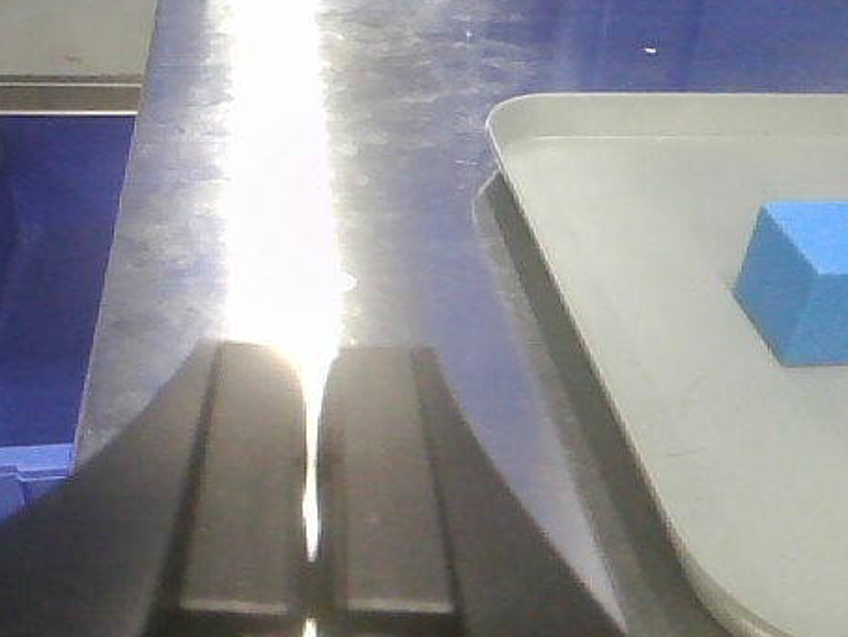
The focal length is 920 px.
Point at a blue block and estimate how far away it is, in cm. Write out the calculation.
Location: (826, 283)
Opposite edges: (824, 202), (824, 363)
Apparent size = 363 − 202 = 161 px
Actual size ≈ 4.7 cm
Distance from the camera = focal length × actual size ÷ apparent size = 920 × 4.7 ÷ 161 = 26.9 cm
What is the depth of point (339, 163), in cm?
37.4
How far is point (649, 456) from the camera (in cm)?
24.5
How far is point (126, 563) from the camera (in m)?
0.075
